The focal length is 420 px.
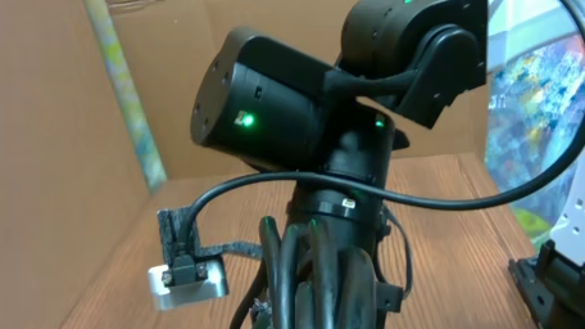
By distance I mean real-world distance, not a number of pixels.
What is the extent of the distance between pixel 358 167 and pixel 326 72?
0.185ft

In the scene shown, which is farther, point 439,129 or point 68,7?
point 439,129

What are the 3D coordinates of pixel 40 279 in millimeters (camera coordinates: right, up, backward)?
(-405, -186, -681)

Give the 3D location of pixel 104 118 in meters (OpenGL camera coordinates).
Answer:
(-0.396, 0.096, -0.905)

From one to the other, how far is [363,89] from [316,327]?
0.170m

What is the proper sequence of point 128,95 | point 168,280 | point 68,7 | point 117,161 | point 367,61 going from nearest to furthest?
point 168,280 → point 367,61 → point 68,7 → point 117,161 → point 128,95

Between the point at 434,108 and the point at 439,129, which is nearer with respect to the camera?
the point at 434,108

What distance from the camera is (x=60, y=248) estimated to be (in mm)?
733

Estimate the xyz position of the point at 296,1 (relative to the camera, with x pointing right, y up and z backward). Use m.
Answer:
(0.011, 0.337, -0.880)

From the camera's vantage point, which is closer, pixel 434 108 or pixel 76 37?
pixel 434 108

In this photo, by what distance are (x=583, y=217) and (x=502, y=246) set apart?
319 millimetres

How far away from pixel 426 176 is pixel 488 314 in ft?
1.312

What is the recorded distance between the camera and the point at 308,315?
0.250 feet

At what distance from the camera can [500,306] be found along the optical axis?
0.593m

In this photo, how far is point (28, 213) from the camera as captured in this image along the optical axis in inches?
26.44

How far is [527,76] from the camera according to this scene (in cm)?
91.8

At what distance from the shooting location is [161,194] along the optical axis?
1054 mm

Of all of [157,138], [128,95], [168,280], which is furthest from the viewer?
[157,138]

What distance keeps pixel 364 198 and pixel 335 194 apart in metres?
0.018

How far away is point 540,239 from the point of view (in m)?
1.111

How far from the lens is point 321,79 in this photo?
0.229 m

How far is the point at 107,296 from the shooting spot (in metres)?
0.754

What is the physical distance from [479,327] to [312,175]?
1.552 feet
